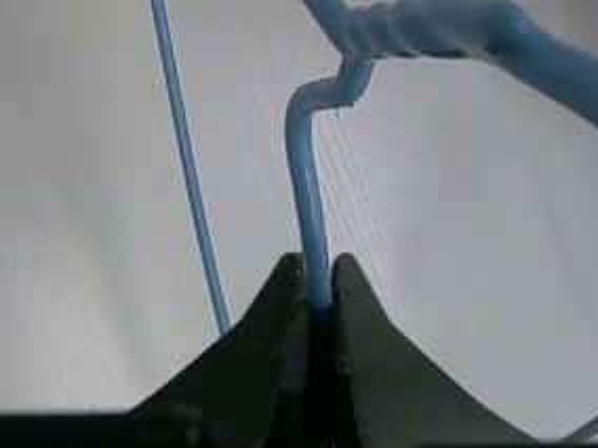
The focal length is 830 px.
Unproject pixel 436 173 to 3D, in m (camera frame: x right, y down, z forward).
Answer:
(0.076, -0.028, 0.451)

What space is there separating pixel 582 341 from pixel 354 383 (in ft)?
1.454

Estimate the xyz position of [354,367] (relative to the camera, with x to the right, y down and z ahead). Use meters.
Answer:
(0.006, 0.016, 0.094)

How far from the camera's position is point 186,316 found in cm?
41.0

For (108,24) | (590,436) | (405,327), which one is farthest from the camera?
(405,327)

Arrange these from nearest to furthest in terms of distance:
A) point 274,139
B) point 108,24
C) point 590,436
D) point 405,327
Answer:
1. point 590,436
2. point 108,24
3. point 274,139
4. point 405,327

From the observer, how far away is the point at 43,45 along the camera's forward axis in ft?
1.227

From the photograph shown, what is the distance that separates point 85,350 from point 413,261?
177mm

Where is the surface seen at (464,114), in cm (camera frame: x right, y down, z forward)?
(9.2, -6.1, 45.3)

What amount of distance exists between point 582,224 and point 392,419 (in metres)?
0.441

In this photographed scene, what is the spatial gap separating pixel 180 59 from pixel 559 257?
0.250 meters

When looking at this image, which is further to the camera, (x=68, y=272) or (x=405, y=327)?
(x=405, y=327)

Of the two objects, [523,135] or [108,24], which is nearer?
[108,24]

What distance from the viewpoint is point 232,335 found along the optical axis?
10.5cm

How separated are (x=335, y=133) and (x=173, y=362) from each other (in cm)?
14.2

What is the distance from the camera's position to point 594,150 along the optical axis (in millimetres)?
487

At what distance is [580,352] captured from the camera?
49.7 cm

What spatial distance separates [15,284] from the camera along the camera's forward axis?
1.248ft

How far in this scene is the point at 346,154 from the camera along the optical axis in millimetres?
431

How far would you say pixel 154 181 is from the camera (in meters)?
0.398

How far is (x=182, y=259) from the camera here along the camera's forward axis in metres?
0.406

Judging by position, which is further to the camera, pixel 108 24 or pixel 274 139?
pixel 274 139

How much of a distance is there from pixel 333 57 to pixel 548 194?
0.155m
